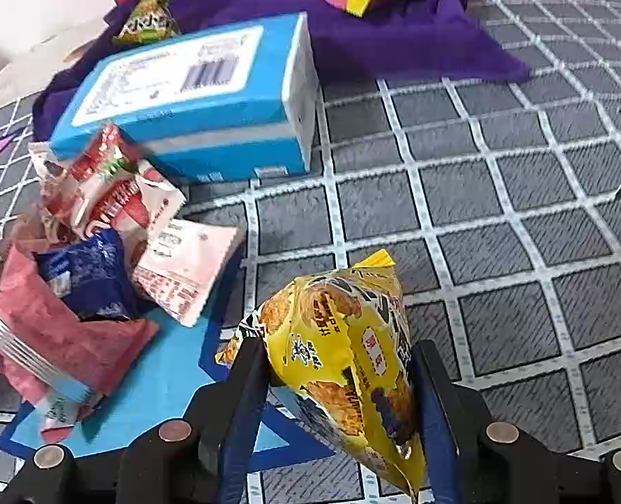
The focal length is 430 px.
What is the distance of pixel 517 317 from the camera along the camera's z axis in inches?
6.25

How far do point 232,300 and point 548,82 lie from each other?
0.237 metres

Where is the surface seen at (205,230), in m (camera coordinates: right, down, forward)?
(-0.049, -0.010, 0.196)

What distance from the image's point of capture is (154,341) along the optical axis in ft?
0.620

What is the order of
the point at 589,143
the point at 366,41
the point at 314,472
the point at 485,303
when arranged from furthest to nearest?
the point at 366,41, the point at 589,143, the point at 485,303, the point at 314,472

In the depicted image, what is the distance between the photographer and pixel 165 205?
21.6 cm

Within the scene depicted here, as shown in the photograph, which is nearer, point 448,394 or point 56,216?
point 448,394

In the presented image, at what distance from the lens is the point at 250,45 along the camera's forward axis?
0.707ft

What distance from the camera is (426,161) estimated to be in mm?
217

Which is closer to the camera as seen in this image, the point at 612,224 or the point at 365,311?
the point at 365,311

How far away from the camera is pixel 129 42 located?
0.340 m

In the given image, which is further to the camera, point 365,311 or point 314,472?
point 314,472

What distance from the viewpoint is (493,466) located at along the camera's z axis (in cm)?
6.9

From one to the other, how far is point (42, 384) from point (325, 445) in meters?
0.118

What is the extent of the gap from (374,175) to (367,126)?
0.044 meters

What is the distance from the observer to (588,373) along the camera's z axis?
0.454 feet

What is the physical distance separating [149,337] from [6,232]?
0.600 feet

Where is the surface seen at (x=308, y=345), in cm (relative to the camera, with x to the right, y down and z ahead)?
(-0.1, 2.2, 10.0)

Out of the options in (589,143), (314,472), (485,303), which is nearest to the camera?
(314,472)

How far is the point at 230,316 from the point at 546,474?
150 millimetres

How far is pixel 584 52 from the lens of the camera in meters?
0.250

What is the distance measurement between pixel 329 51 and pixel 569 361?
0.736ft

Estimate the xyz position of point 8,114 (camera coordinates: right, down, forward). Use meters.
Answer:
(-0.352, -0.154, 0.387)
